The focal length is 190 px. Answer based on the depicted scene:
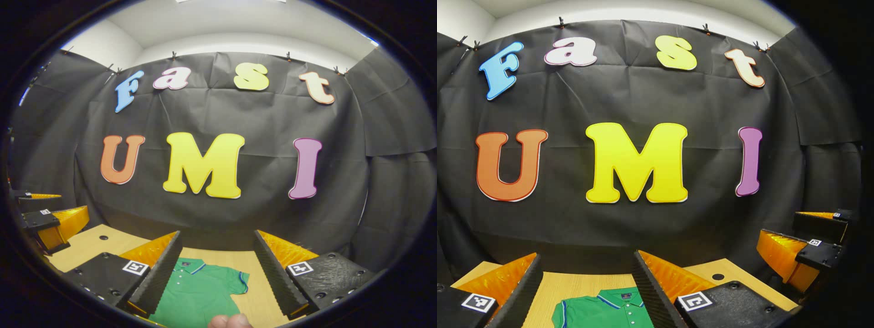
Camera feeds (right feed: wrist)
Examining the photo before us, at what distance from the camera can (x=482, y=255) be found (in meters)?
0.401

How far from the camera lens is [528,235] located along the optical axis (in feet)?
1.531

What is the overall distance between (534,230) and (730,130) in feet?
2.796

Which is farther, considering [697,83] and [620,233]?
[697,83]

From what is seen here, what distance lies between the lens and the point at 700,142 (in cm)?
69.6

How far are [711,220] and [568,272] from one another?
56.5cm

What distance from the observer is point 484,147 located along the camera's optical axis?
468mm

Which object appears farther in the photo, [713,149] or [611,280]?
[713,149]

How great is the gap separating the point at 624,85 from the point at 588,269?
769 millimetres

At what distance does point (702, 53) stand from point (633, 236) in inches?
39.59

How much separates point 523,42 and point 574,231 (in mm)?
1013

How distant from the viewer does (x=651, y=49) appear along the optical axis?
72.2cm

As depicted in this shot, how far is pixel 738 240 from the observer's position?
0.706 meters

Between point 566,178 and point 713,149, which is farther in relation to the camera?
point 713,149

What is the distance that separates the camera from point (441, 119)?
38.7 cm

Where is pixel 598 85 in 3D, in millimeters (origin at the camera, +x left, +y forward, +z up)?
(188, 623, 336)

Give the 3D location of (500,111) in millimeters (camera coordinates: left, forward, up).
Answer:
(561, 514, 254)

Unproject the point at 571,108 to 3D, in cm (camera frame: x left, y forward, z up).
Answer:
(27.6, 58.3, 22.8)

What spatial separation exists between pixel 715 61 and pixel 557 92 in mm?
798

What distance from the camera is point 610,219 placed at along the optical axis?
21.87 inches

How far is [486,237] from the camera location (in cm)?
41.2
